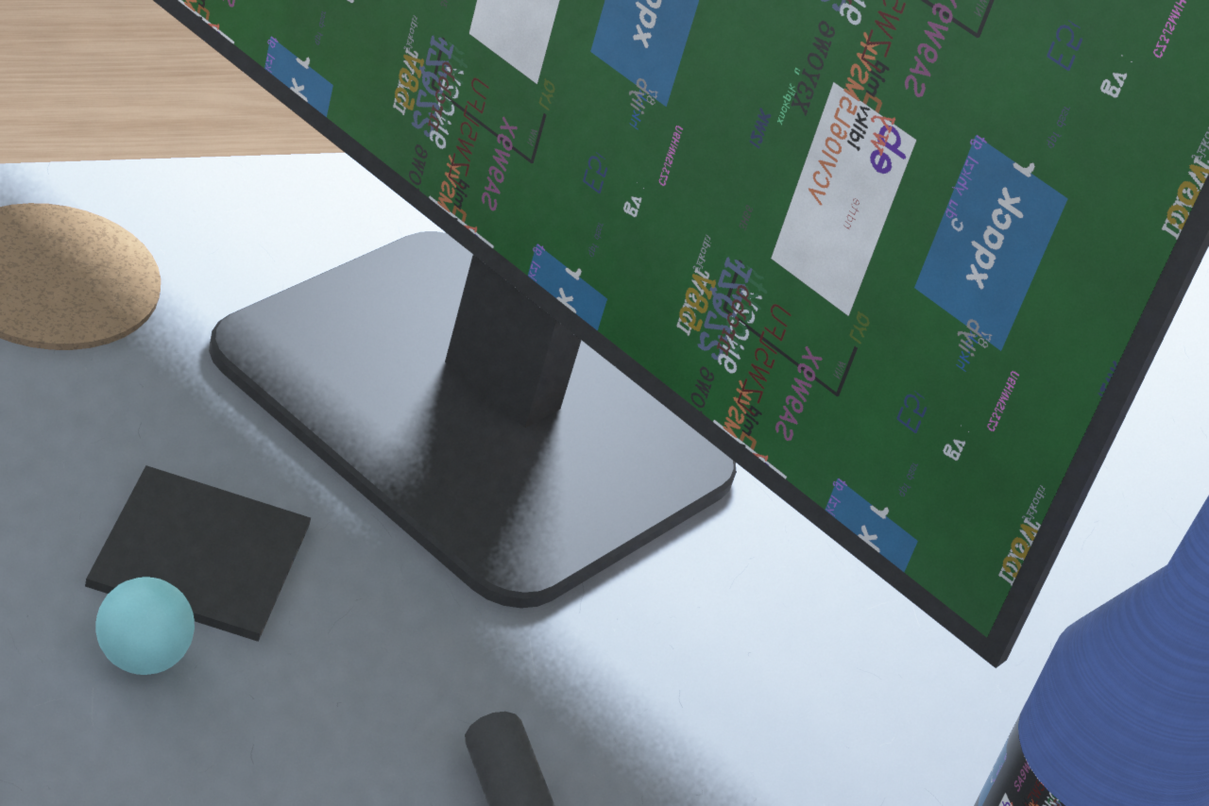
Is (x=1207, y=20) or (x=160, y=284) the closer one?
(x=1207, y=20)

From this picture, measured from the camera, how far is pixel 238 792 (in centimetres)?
105.5

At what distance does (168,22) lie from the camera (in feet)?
8.41

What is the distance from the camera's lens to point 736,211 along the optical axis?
3.580 feet

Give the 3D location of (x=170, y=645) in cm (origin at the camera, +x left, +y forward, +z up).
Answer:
(17.5, 106.9, -9.8)

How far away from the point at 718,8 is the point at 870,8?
0.08 m

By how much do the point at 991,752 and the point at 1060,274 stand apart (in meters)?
0.27

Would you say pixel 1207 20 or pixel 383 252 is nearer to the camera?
pixel 1207 20

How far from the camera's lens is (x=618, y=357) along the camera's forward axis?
1172mm

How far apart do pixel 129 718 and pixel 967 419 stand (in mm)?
358

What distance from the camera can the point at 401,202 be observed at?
4.505 ft

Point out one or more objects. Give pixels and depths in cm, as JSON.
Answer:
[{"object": "ball", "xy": [144, 626], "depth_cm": 106.3}]

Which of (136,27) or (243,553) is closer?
(243,553)

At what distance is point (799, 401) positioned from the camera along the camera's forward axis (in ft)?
3.63

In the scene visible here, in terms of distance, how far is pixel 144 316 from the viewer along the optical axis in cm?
125.1

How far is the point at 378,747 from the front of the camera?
109.0 cm

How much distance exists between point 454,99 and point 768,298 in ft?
0.60

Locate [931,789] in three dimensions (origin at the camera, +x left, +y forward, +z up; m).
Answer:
(-0.142, 1.147, -0.168)
